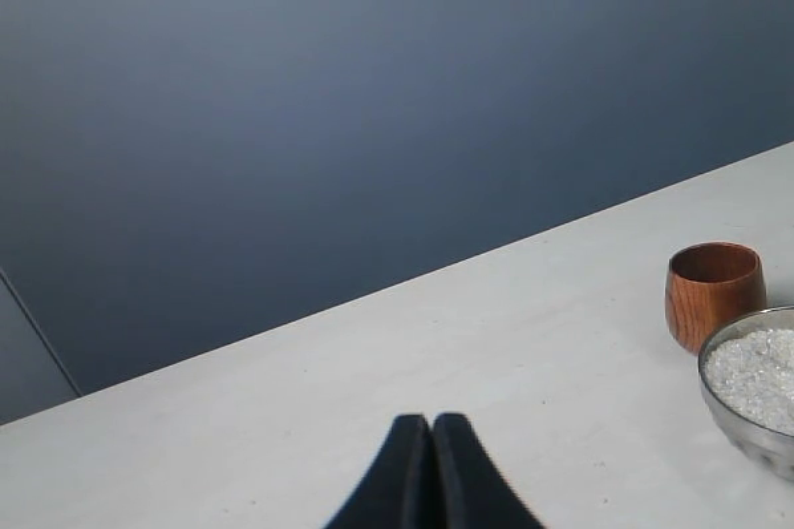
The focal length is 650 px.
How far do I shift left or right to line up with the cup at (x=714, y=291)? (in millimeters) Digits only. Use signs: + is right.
+224
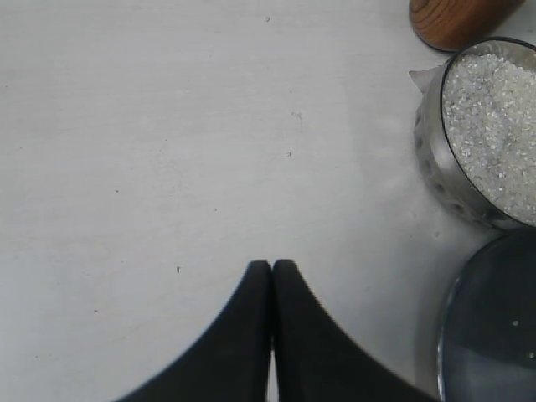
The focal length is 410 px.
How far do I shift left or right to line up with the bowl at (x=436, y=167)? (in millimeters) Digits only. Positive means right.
+111
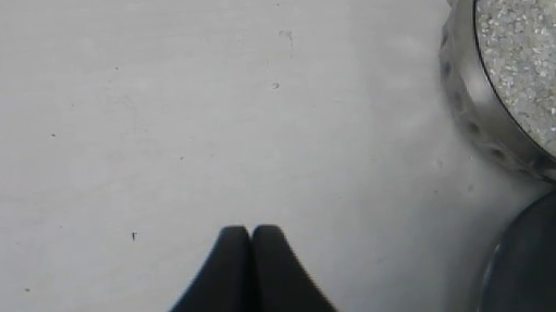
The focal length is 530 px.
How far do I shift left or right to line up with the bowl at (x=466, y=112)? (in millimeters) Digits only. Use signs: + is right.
+115
